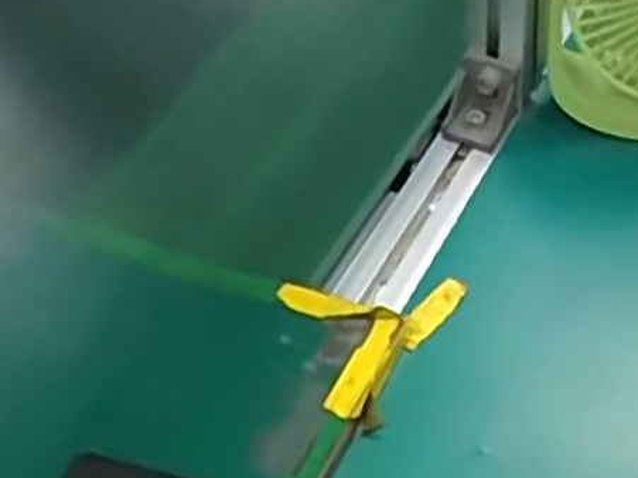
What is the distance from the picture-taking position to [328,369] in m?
0.51

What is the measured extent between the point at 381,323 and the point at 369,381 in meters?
0.04

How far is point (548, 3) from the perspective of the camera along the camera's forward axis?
571mm

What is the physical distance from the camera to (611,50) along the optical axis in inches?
22.98

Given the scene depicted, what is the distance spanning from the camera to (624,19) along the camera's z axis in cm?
55.3

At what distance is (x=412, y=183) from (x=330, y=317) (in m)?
0.13

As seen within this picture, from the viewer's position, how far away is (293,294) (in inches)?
21.36

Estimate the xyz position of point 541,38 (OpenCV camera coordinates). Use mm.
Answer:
(133, -121, 601)

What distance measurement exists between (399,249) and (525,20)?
154 millimetres

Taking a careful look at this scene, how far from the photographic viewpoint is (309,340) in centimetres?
52.3

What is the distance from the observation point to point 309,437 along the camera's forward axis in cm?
48.6

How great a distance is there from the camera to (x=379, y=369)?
19.80 inches

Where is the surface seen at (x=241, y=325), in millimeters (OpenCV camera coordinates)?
(-38, 45, 552)

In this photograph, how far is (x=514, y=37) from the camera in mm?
601

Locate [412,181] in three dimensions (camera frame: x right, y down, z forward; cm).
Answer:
(5.8, -3.5, 62.9)
